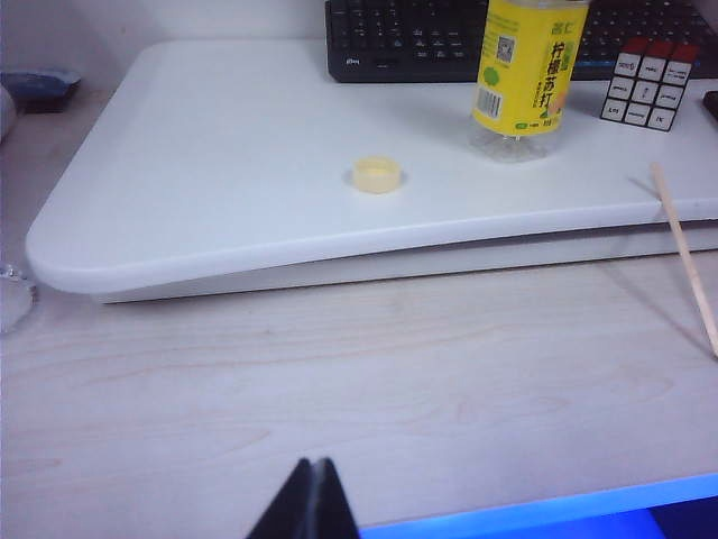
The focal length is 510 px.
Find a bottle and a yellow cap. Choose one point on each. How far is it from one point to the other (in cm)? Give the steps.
Bottle: pixel (525, 73), depth ≈ 33.7 cm
Yellow cap: pixel (378, 173), depth ≈ 33.6 cm
Offset across the image ≈ 11.8 cm
Depth offset = 33.7 - 33.6 = 0.1 cm
Straight-line distance = √(offset across the image² + depth offset²) = √(11.8² + 0.1²) = 11.8 cm
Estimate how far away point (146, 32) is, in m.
0.607
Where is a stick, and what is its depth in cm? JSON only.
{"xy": [687, 259], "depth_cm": 32.4}
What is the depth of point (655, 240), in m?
0.363
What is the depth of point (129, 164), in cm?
35.6
